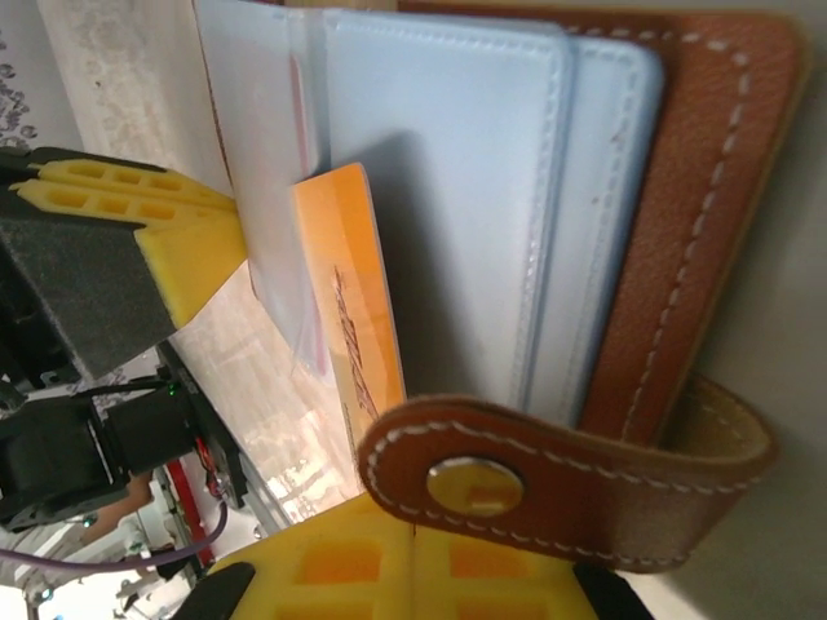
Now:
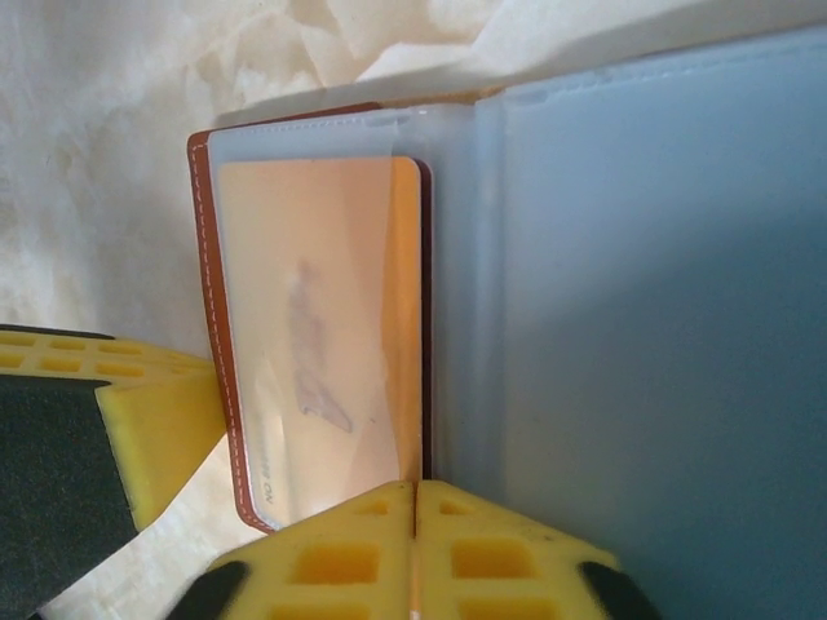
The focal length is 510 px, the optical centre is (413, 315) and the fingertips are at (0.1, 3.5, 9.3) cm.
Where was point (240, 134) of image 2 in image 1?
[211, 4]
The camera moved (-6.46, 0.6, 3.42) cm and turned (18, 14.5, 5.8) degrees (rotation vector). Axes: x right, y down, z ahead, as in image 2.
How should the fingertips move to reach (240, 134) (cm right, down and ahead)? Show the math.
Match in image 1: (211, 4)
Lens distortion: small
With the camera's turn undone = (211, 4) rotated by (-18, -14.5, -5.8) degrees = (56, 194)
Parallax in x = 56 − 240 = -184 px
Pixels from centre = 56 − 413 = -357 px
Depth = (focal length × move right − pixels from centre × move ahead) / parallax = (510 × (-6.46) − (-357) × 3.42) / (-184) = (-3294.6 − (-1220.94)) / (-184) = -2073.66 / (-184) = 11.3 cm
Right of the camera = (x − centre x) × depth / focal length = (240 − 413) × 11.3 / 510 = -3.8 cm
Down from the camera = (y − centre y) × depth / focal length = (134 − 315) × 11.3 / 510 = -4.0 cm
Offset = (right, down, depth) − fingertips = (-3.8, -4.0, 11.3) − (0.1, 3.5, 9.3) = (-3.9, -7.5, 2.0) cm
Between the fingers? no
